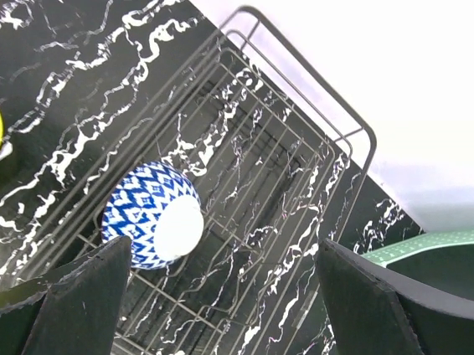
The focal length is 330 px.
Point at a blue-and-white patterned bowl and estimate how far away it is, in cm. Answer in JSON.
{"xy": [152, 208], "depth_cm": 29.9}
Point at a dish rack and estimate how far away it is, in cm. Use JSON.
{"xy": [253, 154], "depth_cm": 48.9}
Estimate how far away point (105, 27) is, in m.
0.42
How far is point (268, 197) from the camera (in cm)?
48.7
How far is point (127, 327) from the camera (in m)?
0.38
